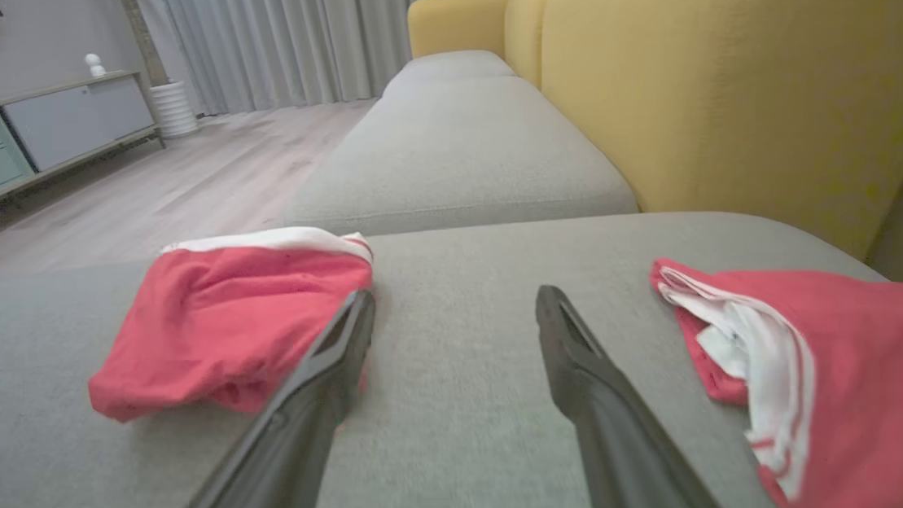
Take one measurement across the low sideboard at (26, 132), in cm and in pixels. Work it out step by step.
True size ≈ 37.9 cm
Edge pixels: (13, 97), (43, 179)
Apparent size = √((43 − 13)² + (179 − 97)²) = 87 px
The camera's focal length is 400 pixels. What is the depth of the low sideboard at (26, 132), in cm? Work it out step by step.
Depth = focal length × true size / apparent size = 400 × 37.9 / 87 = 174.3 cm
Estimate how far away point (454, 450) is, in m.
0.20
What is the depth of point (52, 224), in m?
1.69
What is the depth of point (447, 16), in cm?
244.5
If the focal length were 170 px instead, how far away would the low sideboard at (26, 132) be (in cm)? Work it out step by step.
Depth = focal length × true size / apparent size = 170 × 37.9 / 87 = 74.1 cm
